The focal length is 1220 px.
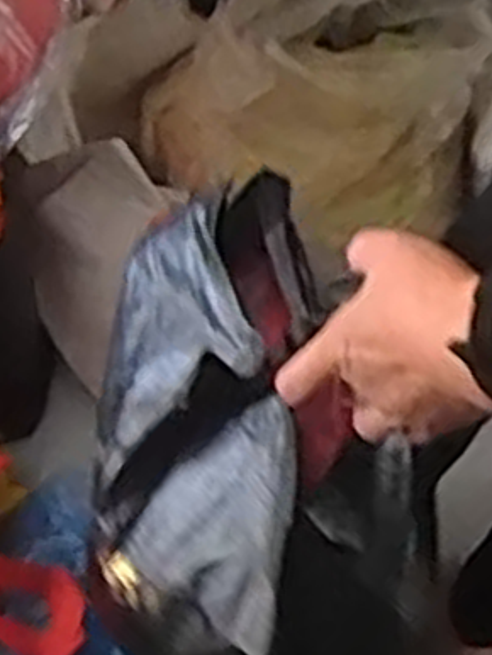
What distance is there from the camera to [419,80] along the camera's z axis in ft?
4.130

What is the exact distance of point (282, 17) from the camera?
4.165ft

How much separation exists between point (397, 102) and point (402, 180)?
79 mm

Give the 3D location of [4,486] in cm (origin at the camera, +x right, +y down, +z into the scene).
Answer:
(-21.8, 14.2, 108.2)

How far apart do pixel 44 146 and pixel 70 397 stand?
0.850 ft

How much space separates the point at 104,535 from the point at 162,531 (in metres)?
0.048

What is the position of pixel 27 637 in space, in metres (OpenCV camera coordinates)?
(-0.183, 0.260, 0.998)

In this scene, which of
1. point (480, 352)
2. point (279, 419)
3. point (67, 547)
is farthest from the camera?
point (67, 547)

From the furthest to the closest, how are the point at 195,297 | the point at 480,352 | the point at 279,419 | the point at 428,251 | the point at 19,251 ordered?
the point at 19,251, the point at 195,297, the point at 279,419, the point at 428,251, the point at 480,352

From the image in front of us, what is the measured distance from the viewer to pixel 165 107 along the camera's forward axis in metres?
1.326

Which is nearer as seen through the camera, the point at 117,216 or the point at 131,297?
the point at 131,297

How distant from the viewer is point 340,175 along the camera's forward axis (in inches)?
51.08

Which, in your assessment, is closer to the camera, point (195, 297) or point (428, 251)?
point (428, 251)

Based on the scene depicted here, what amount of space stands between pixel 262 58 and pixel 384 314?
2.327 feet

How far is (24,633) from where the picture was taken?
995 mm

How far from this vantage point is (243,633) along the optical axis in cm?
70.8

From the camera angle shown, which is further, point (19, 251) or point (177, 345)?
point (19, 251)

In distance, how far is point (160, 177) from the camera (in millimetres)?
1294

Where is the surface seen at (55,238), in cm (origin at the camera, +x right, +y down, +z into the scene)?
(-18.8, -8.8, 121.4)

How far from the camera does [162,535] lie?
778mm

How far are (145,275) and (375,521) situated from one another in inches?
9.37

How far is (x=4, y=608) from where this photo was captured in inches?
39.40

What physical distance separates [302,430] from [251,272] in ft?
0.403
